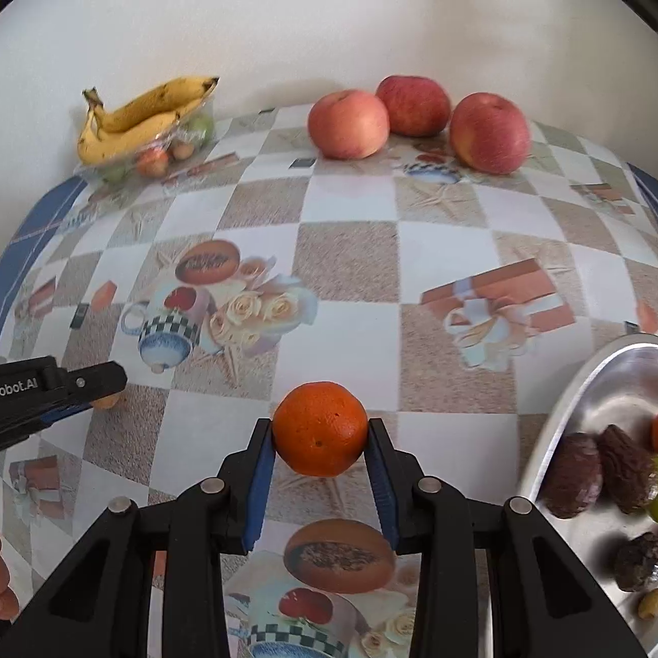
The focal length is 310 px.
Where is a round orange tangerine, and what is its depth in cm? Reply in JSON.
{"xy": [321, 437], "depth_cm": 10.4}
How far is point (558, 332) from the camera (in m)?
0.147
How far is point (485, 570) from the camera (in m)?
0.103
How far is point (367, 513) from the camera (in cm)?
13.2
